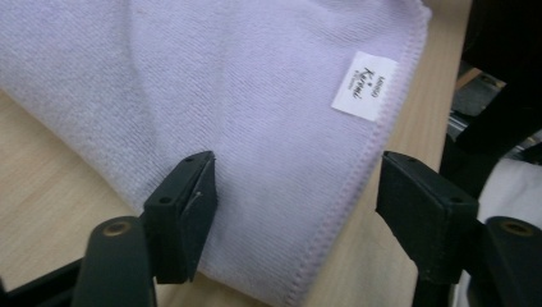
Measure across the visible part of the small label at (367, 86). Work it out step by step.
Physical size ≈ 2.5 cm
Opposite edges: (345, 77), (385, 93)
Apparent size = √((385 − 345)² + (93 − 77)²) = 43 px
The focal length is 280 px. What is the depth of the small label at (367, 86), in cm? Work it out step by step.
Depth = focal length × physical size / apparent size = 280 × 2.5 / 43 = 16.3 cm
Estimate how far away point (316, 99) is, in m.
0.15
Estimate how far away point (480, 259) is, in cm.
6.3
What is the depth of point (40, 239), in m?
0.11
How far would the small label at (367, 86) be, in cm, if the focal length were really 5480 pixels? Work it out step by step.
Depth = focal length × physical size / apparent size = 5480 × 2.5 / 43 = 318.6 cm
